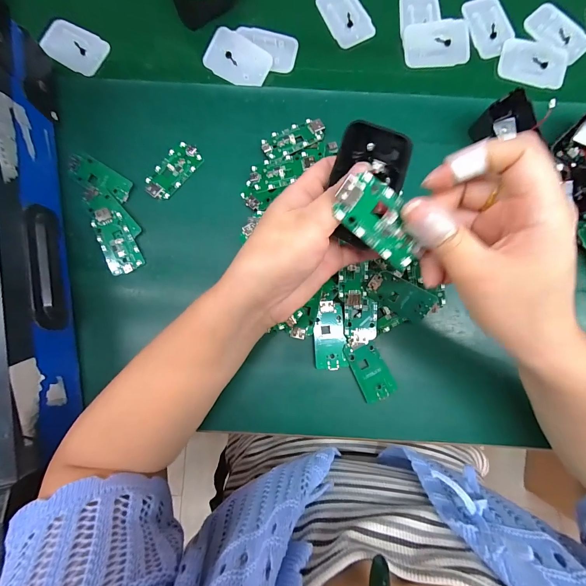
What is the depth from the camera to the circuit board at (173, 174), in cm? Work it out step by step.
Edges: (195, 146), (149, 194)
True size across the view ≈ 6.7 cm
Size in pixels = √((195 - 149)² + (194 - 146)²) = 66 px
Focal length ≈ 310 px
Distance = focal length · true size / size in pixels = 310 · 6.7 / 66 = 31.5 cm
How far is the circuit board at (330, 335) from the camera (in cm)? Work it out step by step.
Edges: (327, 301), (331, 371)
True size across the view ≈ 6.6 cm
Size in pixels = √((331 - 327)² + (371 - 301)²) = 70 px
Distance = focal length · true size / size in pixels = 310 · 6.6 / 70 = 29.2 cm
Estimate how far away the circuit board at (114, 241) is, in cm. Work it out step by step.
Edges: (103, 207), (130, 273)
True size across the view ≈ 6.9 cm
Size in pixels = √((130 - 103)² + (273 - 207)²) = 71 px
Distance = focal length · true size / size in pixels = 310 · 6.9 / 71 = 30.1 cm
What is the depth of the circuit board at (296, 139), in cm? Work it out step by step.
Edges: (261, 151), (325, 128)
True size across the view ≈ 6.7 cm
Size in pixels = √((325 - 261)² + (151 - 128)²) = 68 px
Distance = focal length · true size / size in pixels = 310 · 6.7 / 68 = 30.5 cm
